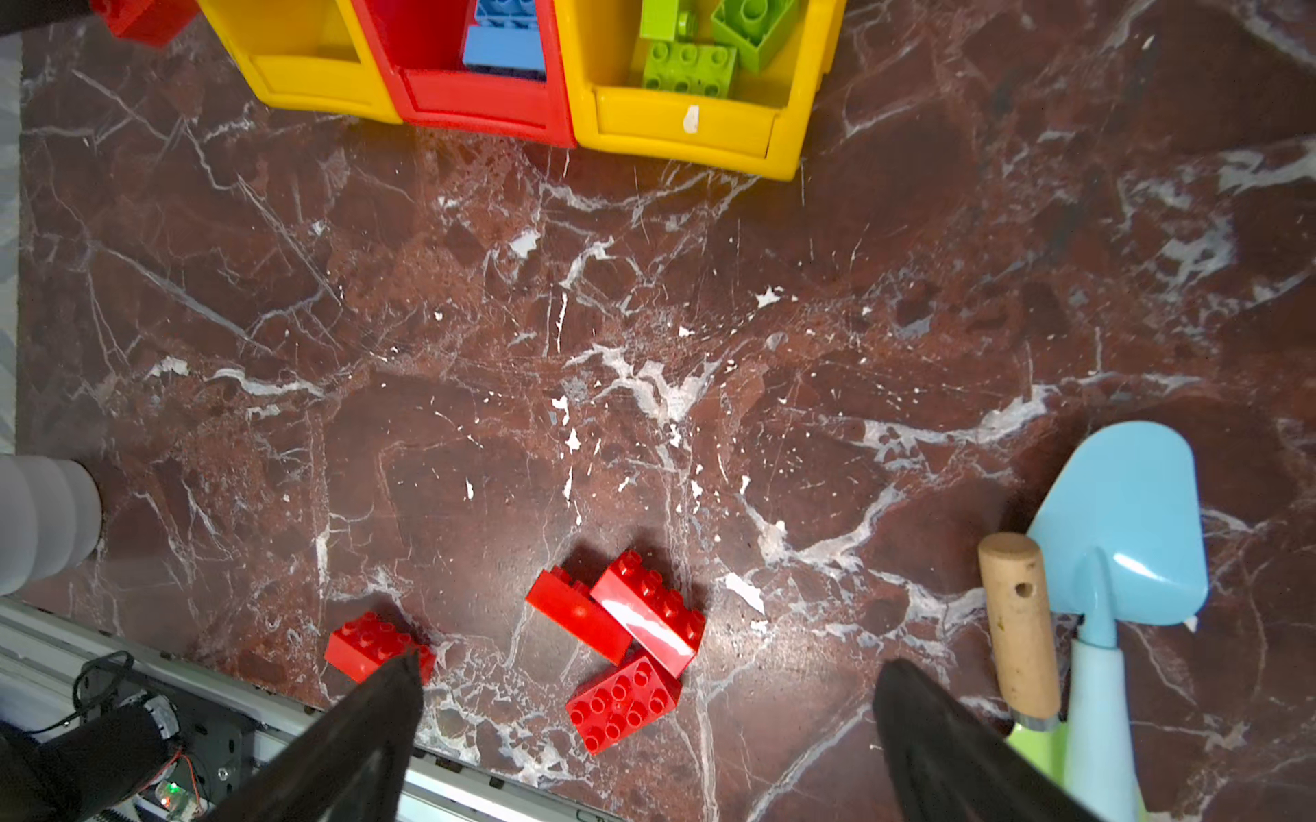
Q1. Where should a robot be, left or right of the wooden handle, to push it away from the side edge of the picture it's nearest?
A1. Right.

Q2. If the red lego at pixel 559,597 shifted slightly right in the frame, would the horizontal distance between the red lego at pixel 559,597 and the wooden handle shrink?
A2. Yes.

